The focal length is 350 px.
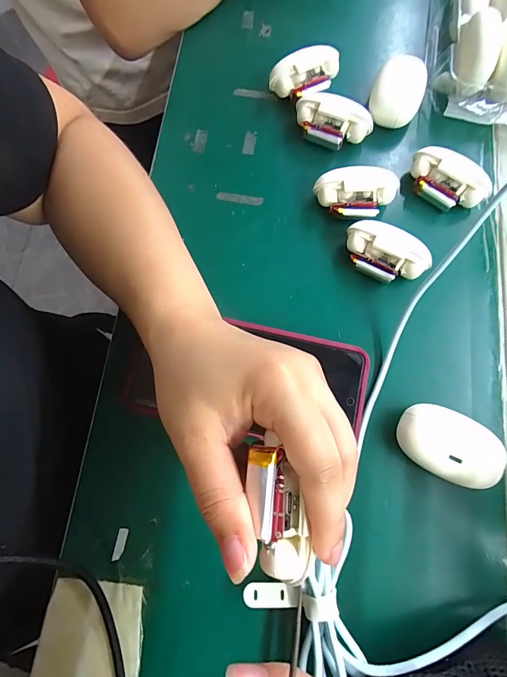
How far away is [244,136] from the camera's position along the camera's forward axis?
315 millimetres

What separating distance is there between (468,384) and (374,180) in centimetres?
17.1

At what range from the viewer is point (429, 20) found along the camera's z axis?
13.62 inches

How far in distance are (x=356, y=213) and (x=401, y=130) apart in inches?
4.22

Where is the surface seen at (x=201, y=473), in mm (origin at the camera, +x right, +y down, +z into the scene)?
(-21, 55, 144)

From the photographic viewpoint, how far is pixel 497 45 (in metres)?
0.289

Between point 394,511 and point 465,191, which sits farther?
point 465,191

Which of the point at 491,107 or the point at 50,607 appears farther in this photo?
the point at 491,107

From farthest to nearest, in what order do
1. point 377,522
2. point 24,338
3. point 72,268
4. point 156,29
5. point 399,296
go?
point 72,268 → point 156,29 → point 399,296 → point 377,522 → point 24,338

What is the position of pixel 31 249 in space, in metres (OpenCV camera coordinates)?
(-0.662, -0.266, 1.051)

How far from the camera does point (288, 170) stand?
0.311m

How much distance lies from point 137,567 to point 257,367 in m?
0.183

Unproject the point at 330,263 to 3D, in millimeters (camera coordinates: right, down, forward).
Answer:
(63, -62, 290)

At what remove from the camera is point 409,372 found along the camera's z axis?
0.263 m

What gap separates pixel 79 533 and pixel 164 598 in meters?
0.072

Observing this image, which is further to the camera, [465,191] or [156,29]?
[156,29]

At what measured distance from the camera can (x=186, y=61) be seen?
346 millimetres

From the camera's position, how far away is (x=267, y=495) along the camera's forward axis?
5.55 inches

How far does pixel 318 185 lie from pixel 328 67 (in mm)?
121

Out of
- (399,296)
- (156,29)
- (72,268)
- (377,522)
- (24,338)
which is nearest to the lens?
(24,338)

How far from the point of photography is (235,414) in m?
0.153

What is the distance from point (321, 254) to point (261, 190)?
77 millimetres

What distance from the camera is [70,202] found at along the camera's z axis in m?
0.229
